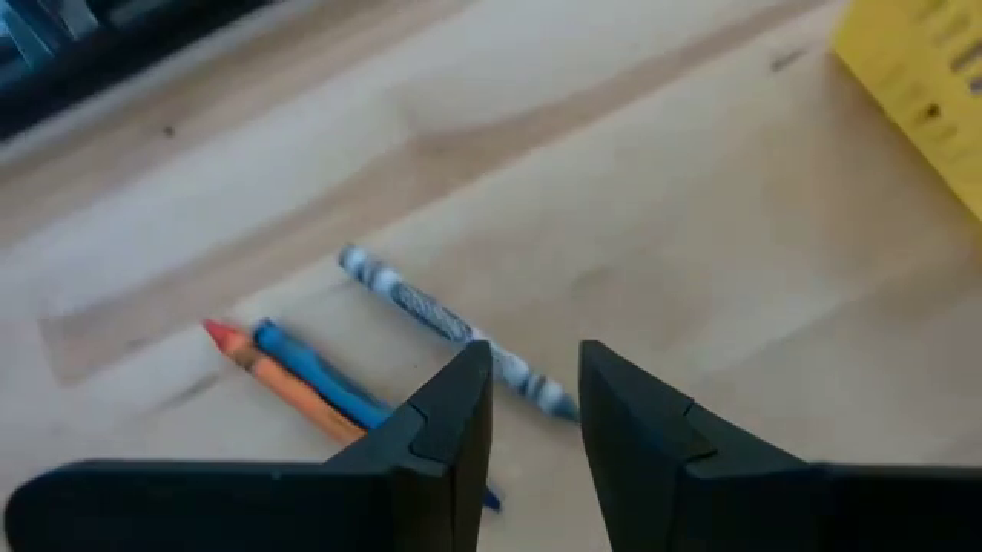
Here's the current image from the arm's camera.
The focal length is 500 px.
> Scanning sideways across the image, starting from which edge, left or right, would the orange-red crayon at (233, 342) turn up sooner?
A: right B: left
B
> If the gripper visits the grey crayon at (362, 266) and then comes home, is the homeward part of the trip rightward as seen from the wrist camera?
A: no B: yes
B
